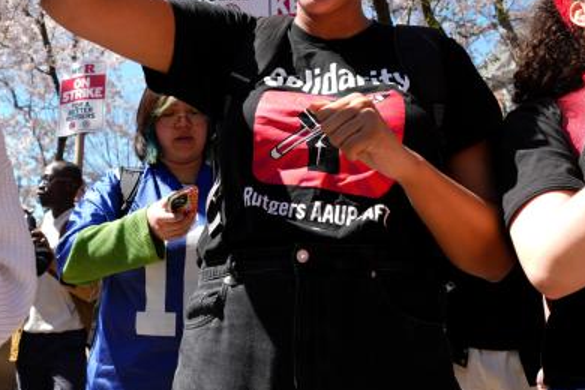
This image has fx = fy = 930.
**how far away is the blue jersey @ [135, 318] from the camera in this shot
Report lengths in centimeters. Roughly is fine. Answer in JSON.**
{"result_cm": 207}

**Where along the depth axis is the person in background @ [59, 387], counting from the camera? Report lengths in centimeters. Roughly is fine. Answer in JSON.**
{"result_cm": 325}

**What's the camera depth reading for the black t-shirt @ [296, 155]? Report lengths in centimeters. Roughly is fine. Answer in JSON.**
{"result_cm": 122}

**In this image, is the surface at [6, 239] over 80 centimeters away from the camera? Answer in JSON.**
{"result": true}

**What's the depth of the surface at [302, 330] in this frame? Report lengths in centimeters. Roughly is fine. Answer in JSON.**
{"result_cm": 113}

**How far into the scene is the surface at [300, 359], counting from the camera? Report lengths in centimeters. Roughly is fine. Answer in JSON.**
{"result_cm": 113}

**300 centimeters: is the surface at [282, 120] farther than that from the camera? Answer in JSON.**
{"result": false}

